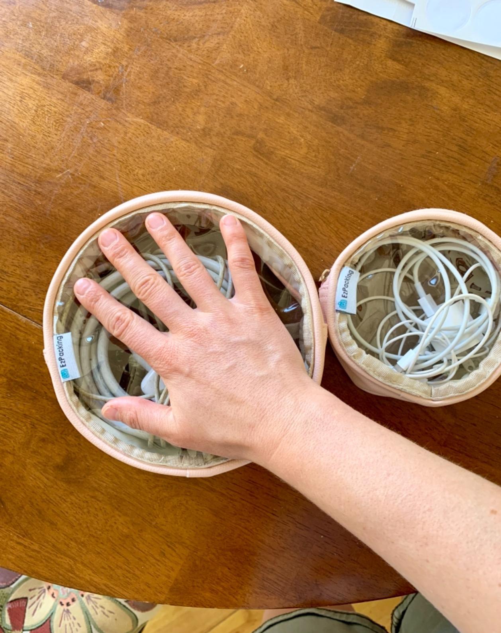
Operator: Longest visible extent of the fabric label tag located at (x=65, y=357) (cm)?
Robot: About 3.1 centimeters.
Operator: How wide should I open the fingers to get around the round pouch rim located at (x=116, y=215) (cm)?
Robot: About 18.2 centimeters.
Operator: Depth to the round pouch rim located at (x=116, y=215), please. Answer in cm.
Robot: About 43.9 centimeters.
